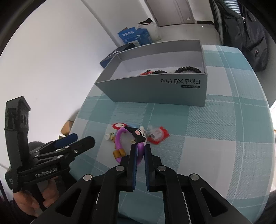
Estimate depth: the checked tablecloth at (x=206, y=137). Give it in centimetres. About 11.7 cm from the camera.
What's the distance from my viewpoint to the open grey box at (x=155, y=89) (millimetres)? Approximately 143 mm.
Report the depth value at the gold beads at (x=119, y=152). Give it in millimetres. It's 140 mm away.
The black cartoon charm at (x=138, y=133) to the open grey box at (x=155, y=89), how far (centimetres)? I'd say 6.5 cm.
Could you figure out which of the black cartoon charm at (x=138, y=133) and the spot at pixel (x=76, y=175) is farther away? I'd go with the spot at pixel (x=76, y=175).
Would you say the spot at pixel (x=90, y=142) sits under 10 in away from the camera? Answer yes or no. Yes.
